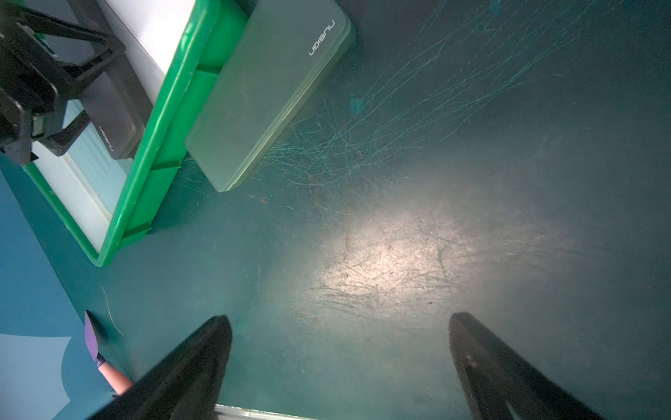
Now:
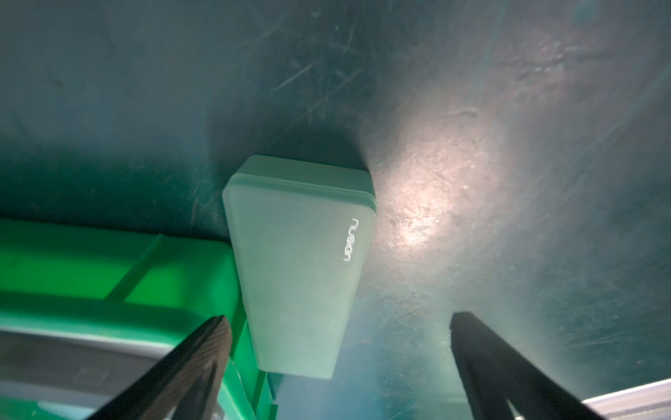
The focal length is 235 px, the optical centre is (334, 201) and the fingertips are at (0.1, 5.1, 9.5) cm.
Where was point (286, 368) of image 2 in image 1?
[202, 152]
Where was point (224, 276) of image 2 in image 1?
[229, 27]
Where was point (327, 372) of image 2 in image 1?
[225, 184]
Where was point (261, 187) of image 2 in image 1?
out of view
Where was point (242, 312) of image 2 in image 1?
[219, 66]
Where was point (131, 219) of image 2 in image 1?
out of view
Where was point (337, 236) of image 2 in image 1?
[315, 31]
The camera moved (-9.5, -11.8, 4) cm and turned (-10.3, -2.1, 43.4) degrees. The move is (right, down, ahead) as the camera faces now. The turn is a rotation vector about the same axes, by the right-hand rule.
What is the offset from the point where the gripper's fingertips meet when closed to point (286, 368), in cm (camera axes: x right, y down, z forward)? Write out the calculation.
Match in image 1: (202, 152)
Lens distortion: small, but non-square pixels can throw off triangulation
Depth by eye ≈ 20.2 cm
Right of the camera ≈ -4.1 cm
Down from the camera ≈ 13.4 cm
Offset = (right, down, depth) − fingertips = (-4.1, 13.4, 20.2) − (0.1, 5.1, 9.5) = (-4.2, 8.3, 10.7) cm
Would the fingertips close on that exact spot? no
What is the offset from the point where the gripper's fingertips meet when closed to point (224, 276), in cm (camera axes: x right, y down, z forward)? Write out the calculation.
Match in image 1: (229, 27)
Lens distortion: small, but non-square pixels can throw off triangulation
Depth by eye ≈ 13.3 cm
Right of the camera ≈ -6.2 cm
Down from the camera ≈ 4.0 cm
Offset = (right, down, depth) − fingertips = (-6.2, 4.0, 13.3) − (0.1, 5.1, 9.5) = (-6.3, -1.1, 3.8) cm
Would the fingertips close on that exact spot? no
